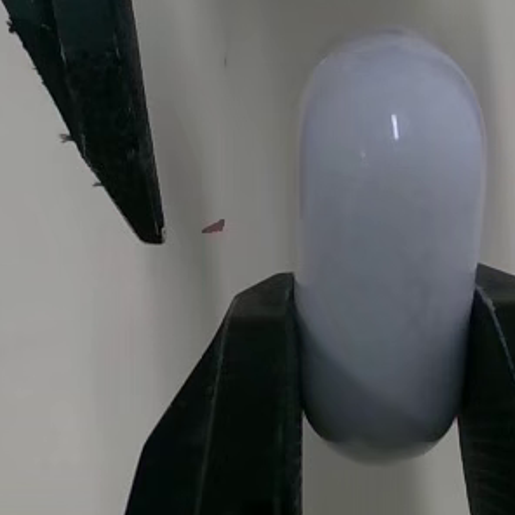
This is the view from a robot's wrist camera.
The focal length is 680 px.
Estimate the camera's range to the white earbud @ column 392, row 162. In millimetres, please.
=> 72
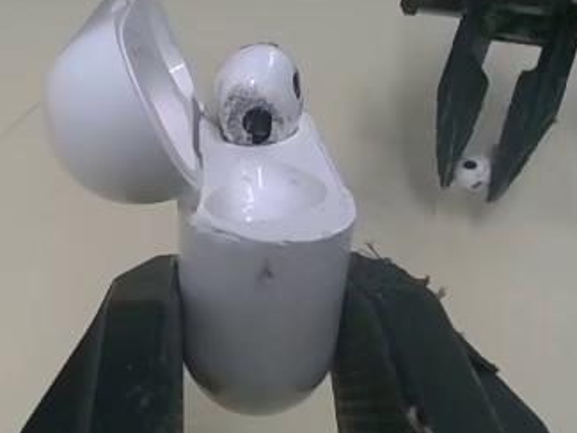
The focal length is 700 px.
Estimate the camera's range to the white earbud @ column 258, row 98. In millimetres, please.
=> 83
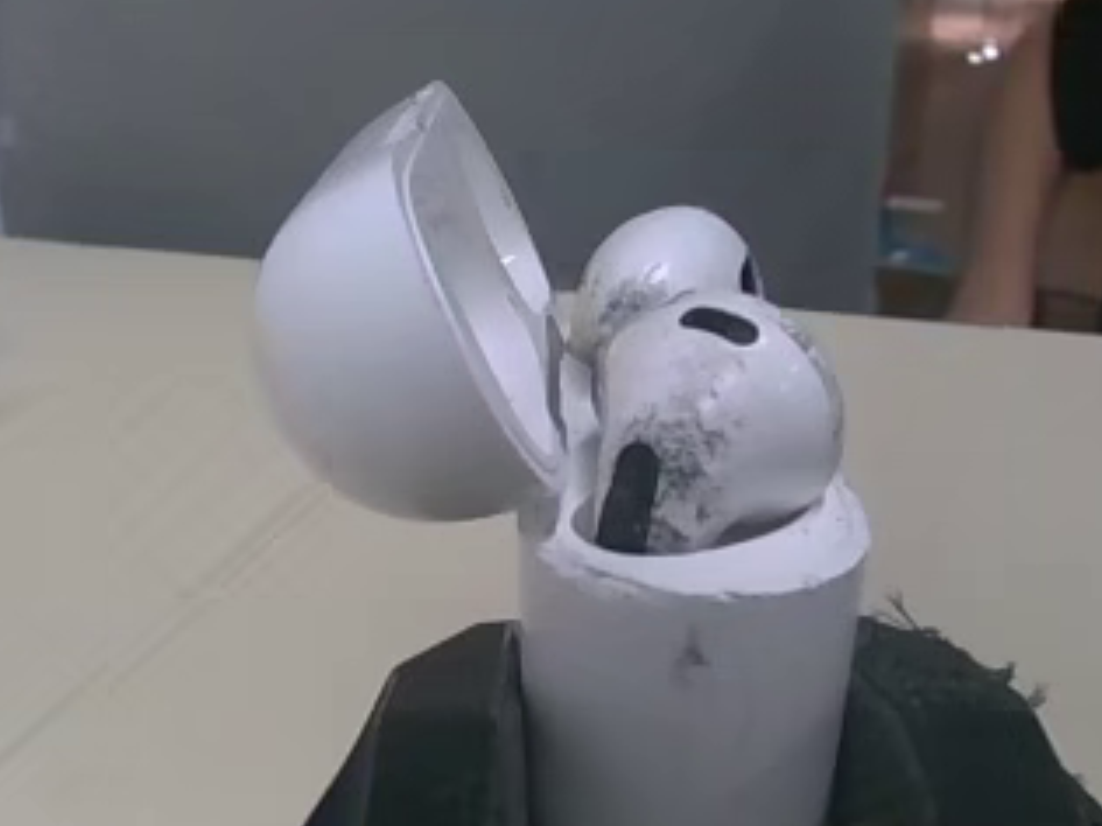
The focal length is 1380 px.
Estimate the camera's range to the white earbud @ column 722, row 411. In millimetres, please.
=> 74
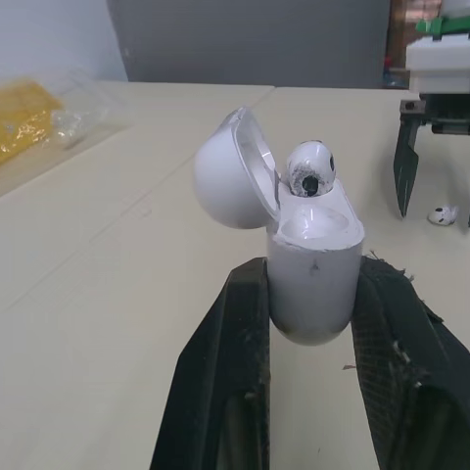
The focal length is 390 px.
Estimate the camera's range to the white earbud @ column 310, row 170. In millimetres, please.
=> 82
